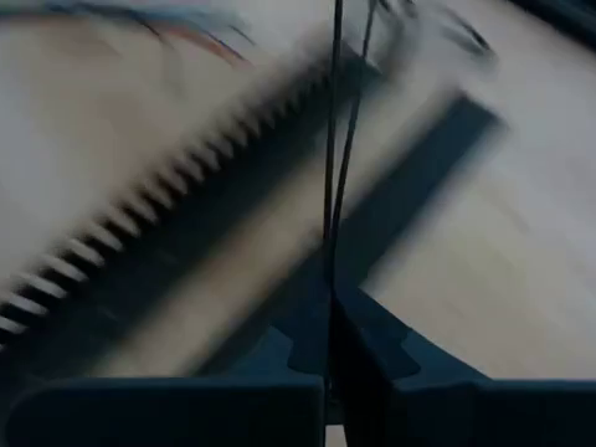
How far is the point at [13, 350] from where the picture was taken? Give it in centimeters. 24.1
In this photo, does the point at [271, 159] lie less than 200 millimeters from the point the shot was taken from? No.
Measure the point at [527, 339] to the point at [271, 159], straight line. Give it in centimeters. 21.7
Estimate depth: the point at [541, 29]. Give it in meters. 0.407
